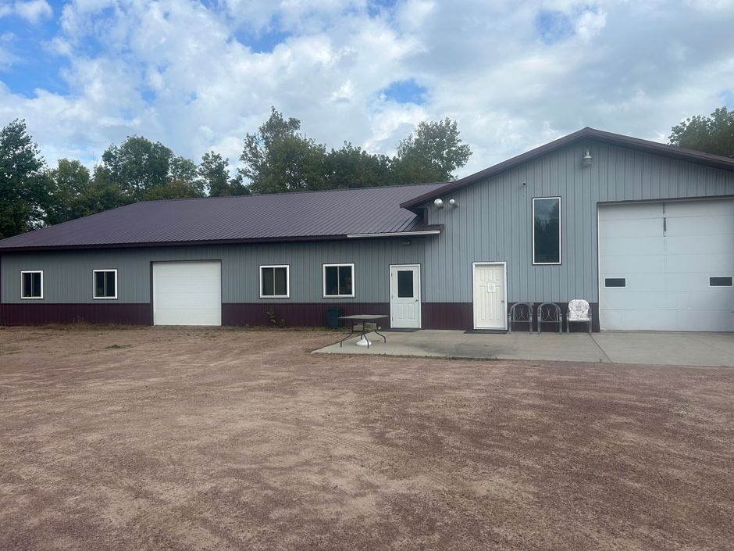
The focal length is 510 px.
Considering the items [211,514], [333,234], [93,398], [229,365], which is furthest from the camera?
[333,234]

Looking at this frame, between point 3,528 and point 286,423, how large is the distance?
8.98 ft

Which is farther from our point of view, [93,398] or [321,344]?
[321,344]

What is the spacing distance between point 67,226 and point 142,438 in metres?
20.8

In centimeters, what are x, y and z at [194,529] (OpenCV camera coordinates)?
(-112, 165, 332)

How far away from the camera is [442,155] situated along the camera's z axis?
5003 cm

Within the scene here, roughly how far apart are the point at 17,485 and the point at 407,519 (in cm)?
311

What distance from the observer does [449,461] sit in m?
4.44

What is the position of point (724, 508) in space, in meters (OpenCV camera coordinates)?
(2.46, 1.60, 3.52)

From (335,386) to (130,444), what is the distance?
3.16 metres

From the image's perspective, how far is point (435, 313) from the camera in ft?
50.7

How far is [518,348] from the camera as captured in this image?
11320 mm

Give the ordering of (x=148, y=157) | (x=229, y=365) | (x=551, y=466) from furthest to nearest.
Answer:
(x=148, y=157), (x=229, y=365), (x=551, y=466)

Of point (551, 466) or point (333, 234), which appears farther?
point (333, 234)

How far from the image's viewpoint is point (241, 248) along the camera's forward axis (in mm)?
17594

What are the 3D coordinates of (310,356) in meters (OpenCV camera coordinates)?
(-1.18, 1.70, 10.70)

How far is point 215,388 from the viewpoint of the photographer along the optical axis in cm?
759

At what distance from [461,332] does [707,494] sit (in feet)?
35.9

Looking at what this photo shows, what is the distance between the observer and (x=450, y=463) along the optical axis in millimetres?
4387

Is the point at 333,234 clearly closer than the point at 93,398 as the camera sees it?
No

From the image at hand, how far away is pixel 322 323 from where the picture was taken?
16.6 metres

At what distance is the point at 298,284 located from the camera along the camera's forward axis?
16969 mm

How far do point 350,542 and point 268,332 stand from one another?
13.3 meters
